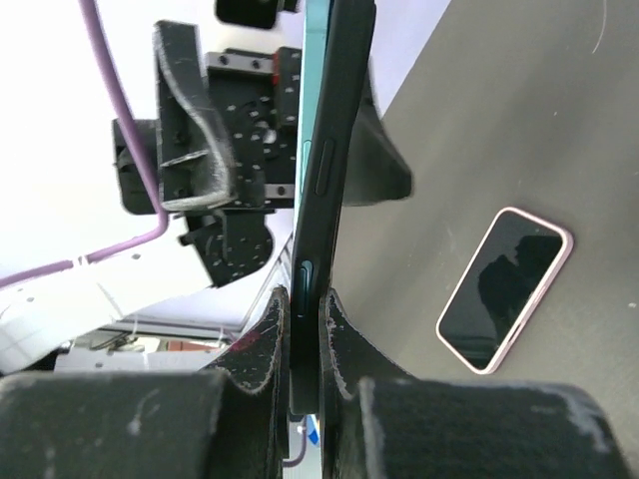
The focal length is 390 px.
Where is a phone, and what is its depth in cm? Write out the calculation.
Pixel: (522, 251)
Edge pixels: (456, 355), (542, 219)
Apparent span = sqrt((542 - 456)^2 + (355 - 219)^2) = 161 px
Actual span: about 15.2 cm
Distance from the camera = focal length * actual span / apparent span = 390 * 15.2 / 161 = 36.8 cm
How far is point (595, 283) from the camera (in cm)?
30.5
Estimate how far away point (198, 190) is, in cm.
20.3
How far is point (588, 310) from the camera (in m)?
0.306
